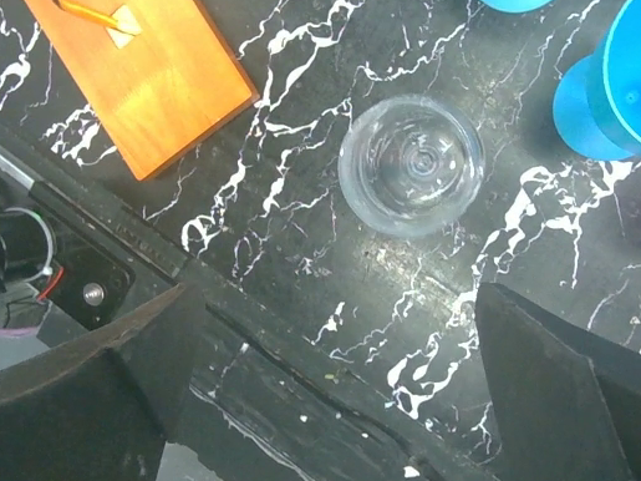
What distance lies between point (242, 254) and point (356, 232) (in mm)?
98

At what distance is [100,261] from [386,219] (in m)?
0.33

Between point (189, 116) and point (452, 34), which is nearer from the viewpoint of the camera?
point (452, 34)

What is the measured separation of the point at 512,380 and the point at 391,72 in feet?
1.04

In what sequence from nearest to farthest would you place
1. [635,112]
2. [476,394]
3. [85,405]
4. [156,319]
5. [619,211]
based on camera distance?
[85,405], [156,319], [635,112], [619,211], [476,394]

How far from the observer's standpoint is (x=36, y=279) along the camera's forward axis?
18.91 inches

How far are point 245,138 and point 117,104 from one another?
0.10 meters

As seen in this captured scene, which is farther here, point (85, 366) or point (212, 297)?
point (212, 297)

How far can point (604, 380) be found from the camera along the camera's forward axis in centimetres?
7.7

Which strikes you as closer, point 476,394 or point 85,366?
point 85,366

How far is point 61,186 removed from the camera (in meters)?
0.49

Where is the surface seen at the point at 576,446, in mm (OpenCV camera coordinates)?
(41, 33, 84)

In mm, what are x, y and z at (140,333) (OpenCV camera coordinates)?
(-35, 18, 106)

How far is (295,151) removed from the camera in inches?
16.57

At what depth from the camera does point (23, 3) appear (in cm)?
46.3

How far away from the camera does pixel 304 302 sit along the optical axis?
1.441 ft

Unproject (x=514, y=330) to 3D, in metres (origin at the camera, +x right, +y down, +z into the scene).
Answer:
(0.042, 0.019, 0.114)

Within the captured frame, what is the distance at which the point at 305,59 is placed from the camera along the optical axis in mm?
407

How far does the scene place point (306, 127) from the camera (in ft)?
1.36

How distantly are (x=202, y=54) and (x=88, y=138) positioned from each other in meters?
0.14

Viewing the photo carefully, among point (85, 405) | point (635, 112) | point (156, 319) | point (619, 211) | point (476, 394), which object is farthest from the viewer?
point (476, 394)

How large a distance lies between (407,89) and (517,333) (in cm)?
30.9

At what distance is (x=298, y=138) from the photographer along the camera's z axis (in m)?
0.42
